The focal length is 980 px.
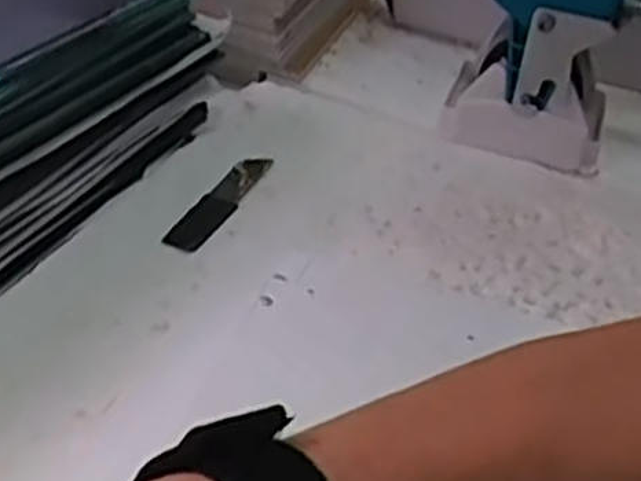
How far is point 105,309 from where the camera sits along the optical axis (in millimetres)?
479

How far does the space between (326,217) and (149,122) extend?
0.119m

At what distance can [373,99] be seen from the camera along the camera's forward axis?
0.705 metres

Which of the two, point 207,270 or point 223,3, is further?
point 223,3

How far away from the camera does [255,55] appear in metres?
0.707

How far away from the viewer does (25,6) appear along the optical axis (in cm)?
85.1

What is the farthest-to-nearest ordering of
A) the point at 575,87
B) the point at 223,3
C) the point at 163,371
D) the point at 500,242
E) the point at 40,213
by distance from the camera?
the point at 223,3 > the point at 575,87 > the point at 500,242 > the point at 40,213 > the point at 163,371

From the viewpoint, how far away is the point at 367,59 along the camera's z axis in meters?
0.765

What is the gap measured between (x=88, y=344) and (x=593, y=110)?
43.0 cm

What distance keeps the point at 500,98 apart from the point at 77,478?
37.3 cm

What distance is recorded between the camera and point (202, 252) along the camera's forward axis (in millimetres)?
520

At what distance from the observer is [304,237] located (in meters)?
0.544

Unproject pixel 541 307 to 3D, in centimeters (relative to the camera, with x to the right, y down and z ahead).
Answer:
(11.6, 3.5, 51.6)

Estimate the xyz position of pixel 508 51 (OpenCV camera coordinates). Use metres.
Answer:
(0.120, -0.121, 0.617)

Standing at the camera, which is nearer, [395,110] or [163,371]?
[163,371]

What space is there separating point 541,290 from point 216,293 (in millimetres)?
176

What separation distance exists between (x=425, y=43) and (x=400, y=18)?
40 millimetres

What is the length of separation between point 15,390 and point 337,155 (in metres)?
0.268

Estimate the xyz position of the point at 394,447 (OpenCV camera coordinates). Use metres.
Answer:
(0.016, 0.045, 0.217)

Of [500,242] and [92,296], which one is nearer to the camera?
[92,296]

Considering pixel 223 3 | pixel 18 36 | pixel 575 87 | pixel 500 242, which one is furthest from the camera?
pixel 18 36

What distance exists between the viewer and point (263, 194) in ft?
1.874

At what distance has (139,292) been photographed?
491mm
